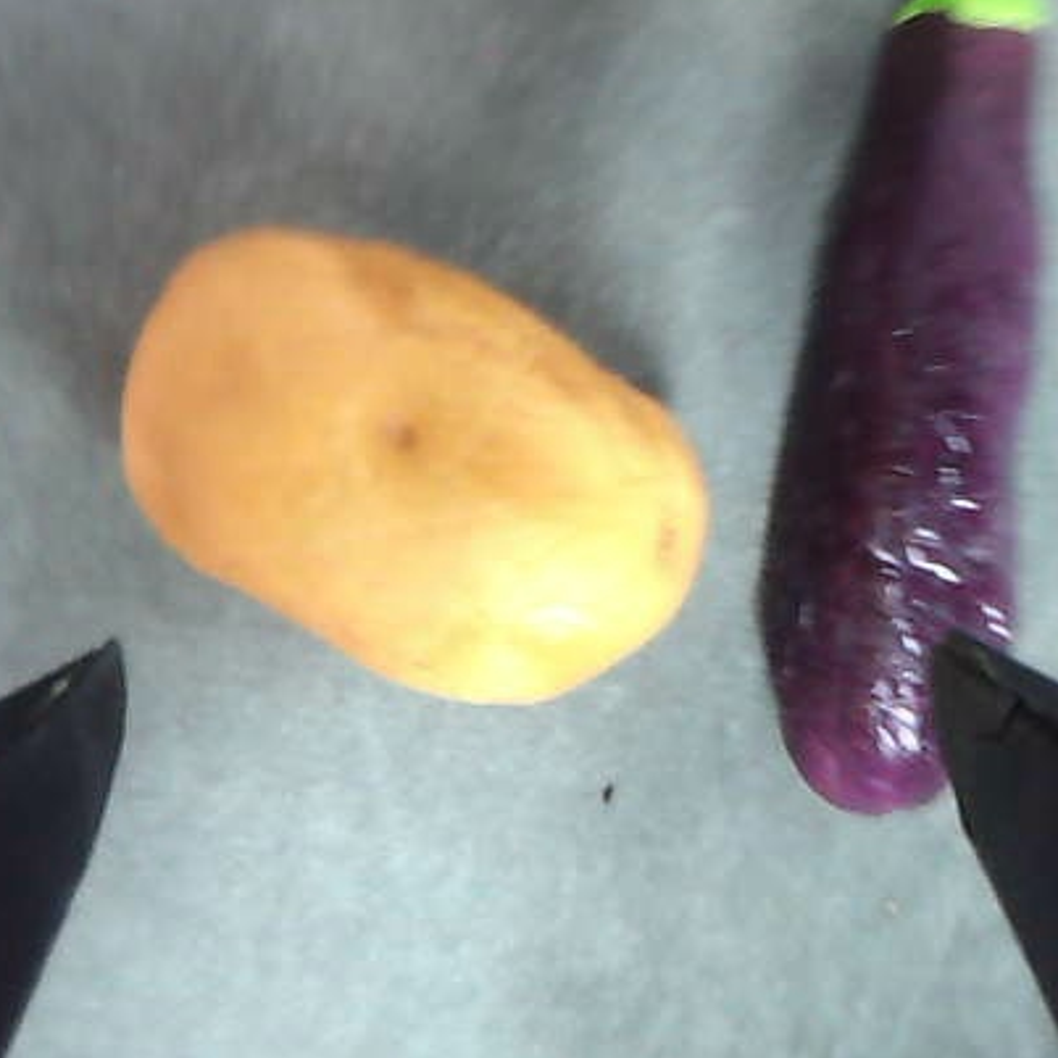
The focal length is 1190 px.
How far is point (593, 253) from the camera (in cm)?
21.4
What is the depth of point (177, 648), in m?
0.20
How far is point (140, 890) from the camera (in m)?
0.20
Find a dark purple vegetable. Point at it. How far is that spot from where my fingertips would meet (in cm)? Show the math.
Where the fingertips would meet: at (532, 677), depth ≈ 13.3 cm
Dark purple vegetable: at (890, 546), depth ≈ 20.4 cm
Ahead = object depth - fingertip depth = 20.4 - 13.3 = 7.1 cm
Right of the fingertips ≈ 6.1 cm
Down from the fingertips ≈ -0.8 cm
Straight-line distance = sqrt(ahead^2 + right^2 + down^2) = sqrt(7.1^2 + 6.1^2 + (-0.8)^2) = 9.4 cm
